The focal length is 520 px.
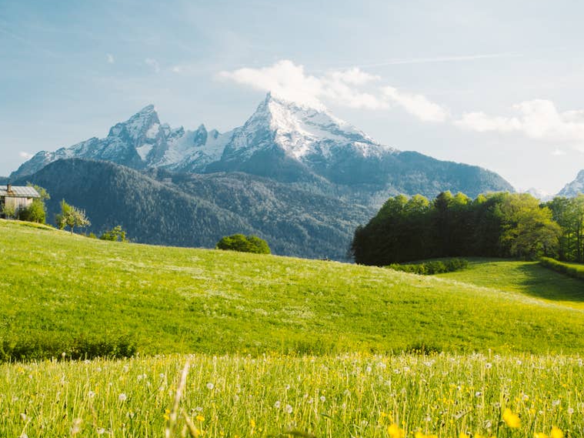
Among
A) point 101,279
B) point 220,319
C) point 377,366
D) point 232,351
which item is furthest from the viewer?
point 101,279

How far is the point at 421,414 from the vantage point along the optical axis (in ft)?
15.5

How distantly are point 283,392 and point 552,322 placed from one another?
2969 centimetres

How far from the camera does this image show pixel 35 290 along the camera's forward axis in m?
25.0

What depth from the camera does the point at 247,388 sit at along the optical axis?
19.4ft

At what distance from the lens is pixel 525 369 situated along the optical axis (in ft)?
28.1

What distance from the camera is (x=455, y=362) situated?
9.39 m

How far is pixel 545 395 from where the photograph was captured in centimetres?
570

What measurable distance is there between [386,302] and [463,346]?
29.3ft

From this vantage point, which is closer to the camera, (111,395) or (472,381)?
(111,395)

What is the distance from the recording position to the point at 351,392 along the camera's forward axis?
5.73 metres

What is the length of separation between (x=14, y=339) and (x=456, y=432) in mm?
15731

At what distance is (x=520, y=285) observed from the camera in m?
65.5

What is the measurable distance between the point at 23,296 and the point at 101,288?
16.2ft

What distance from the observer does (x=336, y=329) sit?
25.9 meters

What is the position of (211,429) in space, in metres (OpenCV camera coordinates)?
(-0.54, 1.42, 3.35)

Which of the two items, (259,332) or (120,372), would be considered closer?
(120,372)

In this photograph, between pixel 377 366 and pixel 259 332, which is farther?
pixel 259 332

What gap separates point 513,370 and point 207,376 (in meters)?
4.64

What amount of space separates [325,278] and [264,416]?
35.0m

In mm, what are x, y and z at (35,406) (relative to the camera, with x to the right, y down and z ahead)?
(-2210, 1620, 4079)

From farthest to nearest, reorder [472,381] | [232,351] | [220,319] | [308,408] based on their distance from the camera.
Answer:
[220,319]
[232,351]
[472,381]
[308,408]

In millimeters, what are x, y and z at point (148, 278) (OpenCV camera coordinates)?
(-9401, 3902, 32706)
